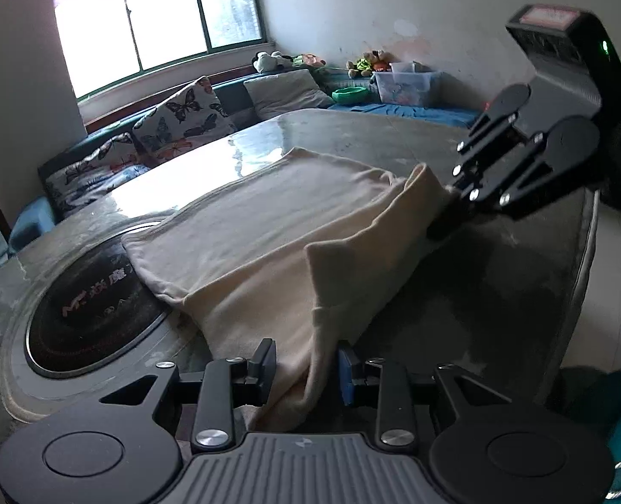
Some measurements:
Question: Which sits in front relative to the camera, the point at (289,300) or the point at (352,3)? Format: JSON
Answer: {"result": "point at (289,300)"}

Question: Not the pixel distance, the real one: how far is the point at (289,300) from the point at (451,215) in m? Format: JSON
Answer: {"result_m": 0.13}

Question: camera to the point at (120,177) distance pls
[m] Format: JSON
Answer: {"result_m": 1.52}

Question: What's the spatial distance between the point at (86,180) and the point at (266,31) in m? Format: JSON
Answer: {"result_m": 2.51}

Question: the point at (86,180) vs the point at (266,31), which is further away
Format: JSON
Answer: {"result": "point at (266,31)"}

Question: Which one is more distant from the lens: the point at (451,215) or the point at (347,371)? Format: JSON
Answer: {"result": "point at (451,215)"}

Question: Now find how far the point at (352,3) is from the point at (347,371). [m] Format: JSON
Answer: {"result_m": 2.81}

